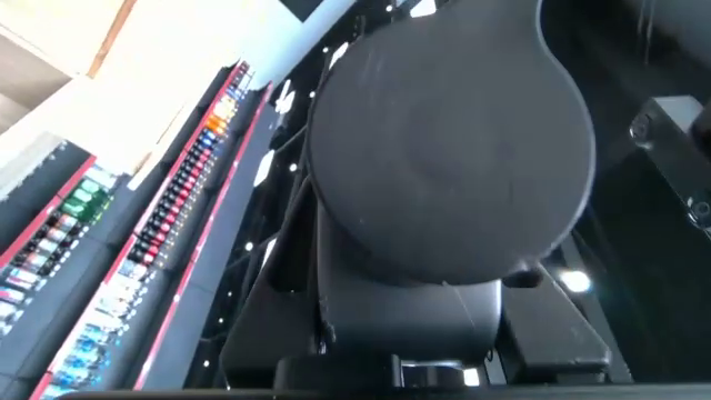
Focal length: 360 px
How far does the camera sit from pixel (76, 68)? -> Around 69.4 centimetres.
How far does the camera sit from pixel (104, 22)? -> Around 63.2 centimetres.
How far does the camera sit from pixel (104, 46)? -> Around 66.4 centimetres.
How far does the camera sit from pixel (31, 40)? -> Around 66.3 centimetres.
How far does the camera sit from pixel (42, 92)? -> Around 71.9 centimetres.
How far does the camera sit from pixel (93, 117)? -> Around 78.3 centimetres.
